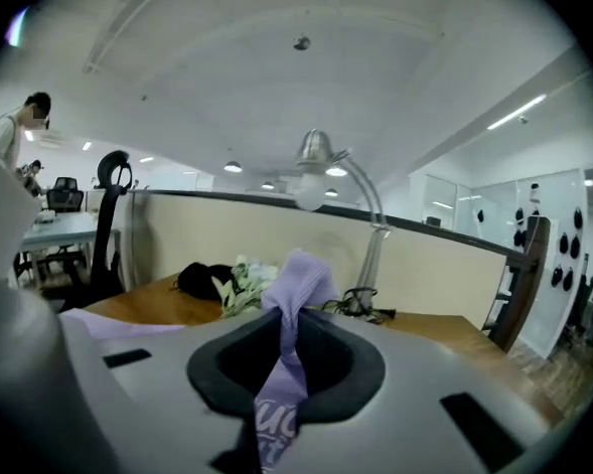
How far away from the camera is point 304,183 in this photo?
230mm

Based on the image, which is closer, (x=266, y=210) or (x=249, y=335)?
(x=249, y=335)

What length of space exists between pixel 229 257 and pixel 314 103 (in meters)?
3.533

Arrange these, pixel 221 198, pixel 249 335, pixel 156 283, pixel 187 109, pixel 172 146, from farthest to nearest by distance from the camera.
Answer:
1. pixel 172 146
2. pixel 187 109
3. pixel 221 198
4. pixel 156 283
5. pixel 249 335

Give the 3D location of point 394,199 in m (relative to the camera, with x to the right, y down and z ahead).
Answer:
(2.319, -0.875, 3.207)

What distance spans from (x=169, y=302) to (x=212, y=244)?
25.4cm

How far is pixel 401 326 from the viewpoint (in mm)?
328

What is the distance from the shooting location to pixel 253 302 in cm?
30.8

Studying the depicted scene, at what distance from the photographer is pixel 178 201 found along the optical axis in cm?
51.5

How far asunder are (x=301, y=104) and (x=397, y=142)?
2.126 metres

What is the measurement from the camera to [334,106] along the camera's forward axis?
8.204 feet

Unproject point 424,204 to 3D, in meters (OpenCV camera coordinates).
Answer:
(2.592, -0.642, 2.532)

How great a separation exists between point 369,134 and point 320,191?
3.980m

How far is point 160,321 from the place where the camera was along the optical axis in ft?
0.698

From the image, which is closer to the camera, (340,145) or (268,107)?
(268,107)

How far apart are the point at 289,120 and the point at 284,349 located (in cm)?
415.5

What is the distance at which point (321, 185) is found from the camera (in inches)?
9.06

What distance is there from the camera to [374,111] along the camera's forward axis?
7.784 ft

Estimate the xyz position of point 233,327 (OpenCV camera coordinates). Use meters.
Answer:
(-0.034, 0.049, 0.071)

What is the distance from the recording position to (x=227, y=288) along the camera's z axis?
0.297 meters

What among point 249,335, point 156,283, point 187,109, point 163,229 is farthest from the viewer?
point 187,109

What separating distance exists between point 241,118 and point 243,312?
4.328 meters

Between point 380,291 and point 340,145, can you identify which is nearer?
point 380,291
